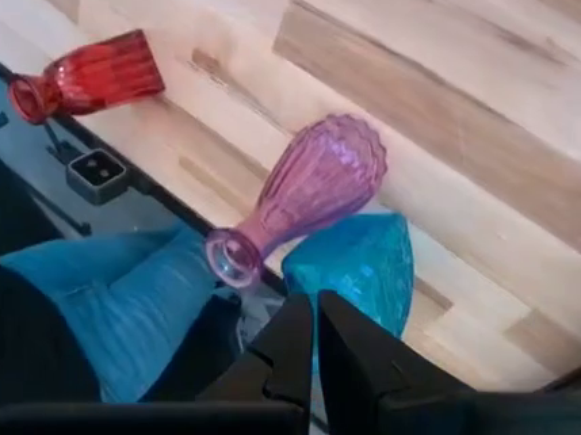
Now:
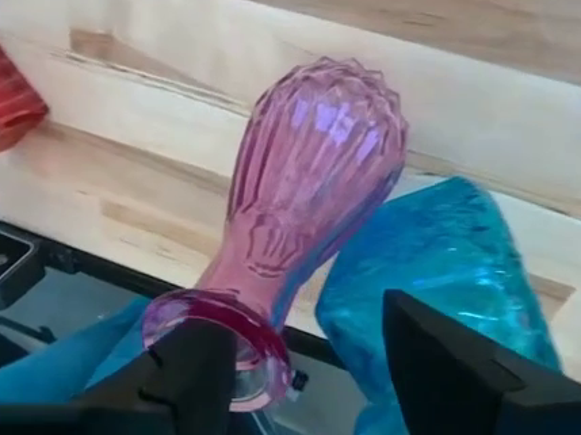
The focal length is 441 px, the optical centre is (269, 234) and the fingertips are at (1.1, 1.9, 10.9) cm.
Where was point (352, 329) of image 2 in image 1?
[302, 280]
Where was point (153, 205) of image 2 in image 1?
[213, 169]
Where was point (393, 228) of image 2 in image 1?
[349, 231]
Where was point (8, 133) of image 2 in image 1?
[136, 99]
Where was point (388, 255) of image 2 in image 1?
[339, 244]
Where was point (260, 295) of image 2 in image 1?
[261, 241]
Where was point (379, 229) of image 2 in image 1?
[341, 228]
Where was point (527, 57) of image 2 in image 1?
[451, 158]
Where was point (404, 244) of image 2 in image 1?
[350, 242]
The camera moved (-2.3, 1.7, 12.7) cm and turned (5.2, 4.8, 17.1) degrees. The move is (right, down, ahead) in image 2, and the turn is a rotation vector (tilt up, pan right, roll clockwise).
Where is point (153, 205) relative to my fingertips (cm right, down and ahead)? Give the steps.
In image 1: (213, 169)
Lens distortion: small
With the camera's turn undone = (213, 169) rotated by (-5.2, -4.8, -17.1) degrees = (165, 233)
Parallax in y = 233 − 205 = 28 px
Pixels from centre = 233 − 234 = -1 px
Depth = (focal length × move down − pixels from centre × move ahead) / parallax = (441 × 1.7 − (-1) × 12.7) / 28 = (749.7 − (-12.7)) / 28 = 762.4 / 28 = 27.2 cm
Right of the camera = (x − centre x) × depth / focal length = (153 − 269) × 27.2 / 441 = -7.2 cm
Down from the camera = (y − centre y) × depth / focal length = (205 − 234) × 27.2 / 441 = -1.8 cm
From the fingertips = (right, down, depth) − fingertips = (-7.2, -1.8, 27.2) − (1.1, 1.9, 10.9) = (-8.3, -3.7, 16.3) cm
Between the fingers? no
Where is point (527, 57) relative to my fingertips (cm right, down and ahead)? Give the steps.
In image 1: (451, 158)
Lens distortion: small
With the camera's turn undone = (451, 158) rotated by (-5.2, -4.8, -17.1) degrees = (384, 157)
Parallax in x = 384 − 527 = -143 px
Pixels from centre = 384 − 269 = 115 px
Depth = (focal length × move right − pixels from centre × move ahead) / parallax = (441 × (-2.3) − 115 × 12.7) / (-143) = (-1014.3 − 1460.5) / (-143) = -2474.8 / (-143) = 17.3 cm
Right of the camera ≈ 10.3 cm
Down from the camera ≈ -7.0 cm
From the fingertips = (right, down, depth) − fingertips = (10.3, -7.0, 17.3) − (1.1, 1.9, 10.9) = (9.2, -8.9, 6.4) cm
Between the fingers? no
